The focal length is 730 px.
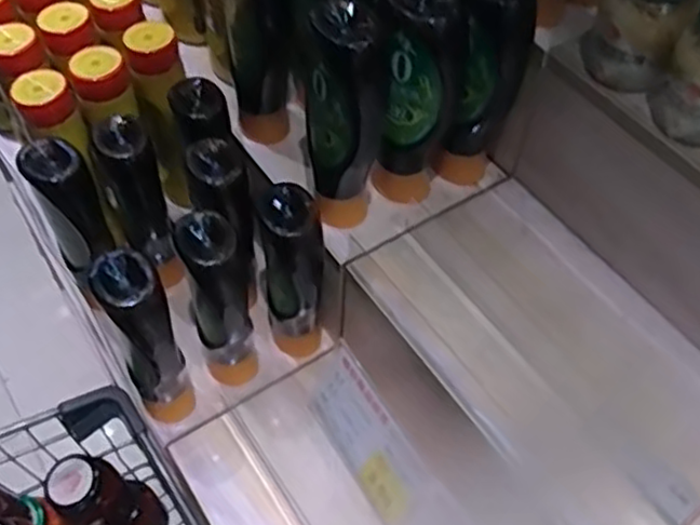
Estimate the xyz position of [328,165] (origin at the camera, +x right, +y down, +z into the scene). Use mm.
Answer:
(-18, -82, 615)

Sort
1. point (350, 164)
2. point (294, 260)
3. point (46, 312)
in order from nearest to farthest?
point (350, 164) < point (294, 260) < point (46, 312)

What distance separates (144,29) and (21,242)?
148.3 centimetres

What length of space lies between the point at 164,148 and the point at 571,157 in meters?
0.48

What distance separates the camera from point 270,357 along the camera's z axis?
0.78 metres

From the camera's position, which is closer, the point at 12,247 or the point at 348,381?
the point at 348,381

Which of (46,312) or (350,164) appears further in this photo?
(46,312)

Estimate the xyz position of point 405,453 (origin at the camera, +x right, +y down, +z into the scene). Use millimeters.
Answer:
(49, 169, 646)

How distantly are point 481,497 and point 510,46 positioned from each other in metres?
0.39

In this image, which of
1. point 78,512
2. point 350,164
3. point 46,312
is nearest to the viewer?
point 350,164

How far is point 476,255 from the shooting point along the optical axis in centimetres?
66.2

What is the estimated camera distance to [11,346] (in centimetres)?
186.0

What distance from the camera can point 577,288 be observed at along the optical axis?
2.087ft

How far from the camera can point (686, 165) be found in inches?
21.58

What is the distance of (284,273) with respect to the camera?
682 mm

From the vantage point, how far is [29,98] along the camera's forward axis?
0.67m

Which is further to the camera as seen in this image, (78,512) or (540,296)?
(78,512)

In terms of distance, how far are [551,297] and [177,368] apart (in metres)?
0.33

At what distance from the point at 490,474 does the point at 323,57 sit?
0.38m

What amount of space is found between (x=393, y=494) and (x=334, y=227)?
0.24m

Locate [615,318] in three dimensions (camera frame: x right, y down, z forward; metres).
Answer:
(0.226, 0.047, 0.620)

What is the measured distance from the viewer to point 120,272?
1.892 feet

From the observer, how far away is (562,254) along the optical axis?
2.161 ft
